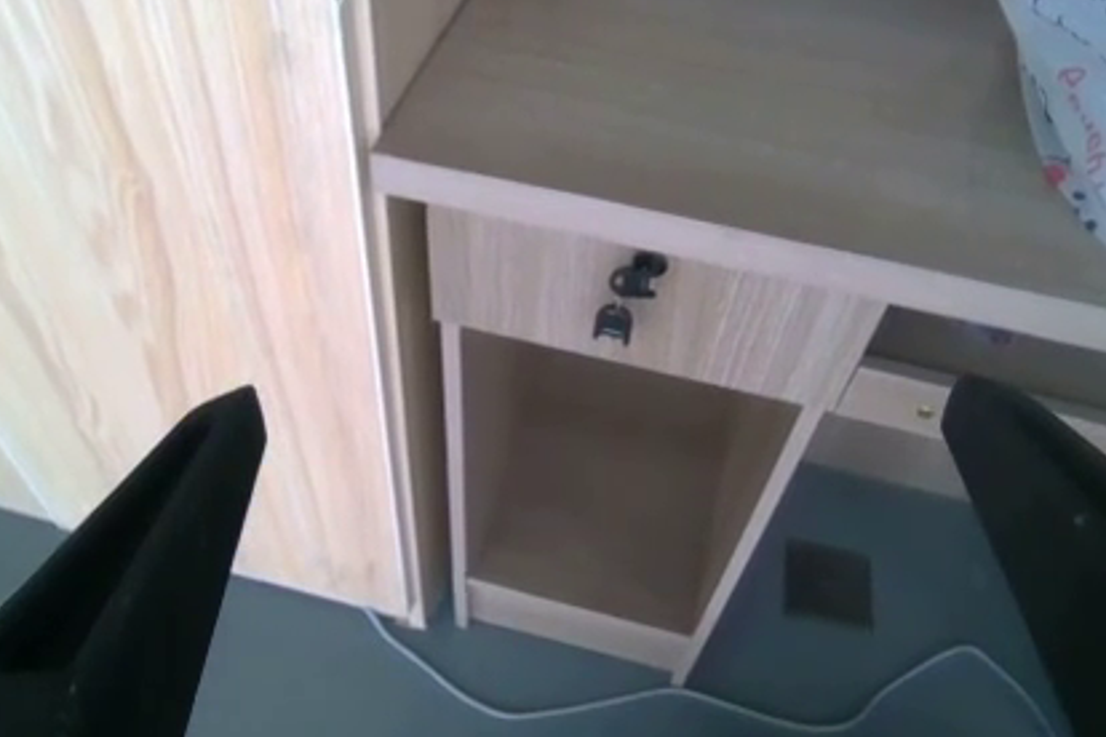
How far is the locked drawer at (735,329) from where the picture was taken?

552 millimeters

What does the locked drawer at (735,329) measure lengthwise?

259 millimeters

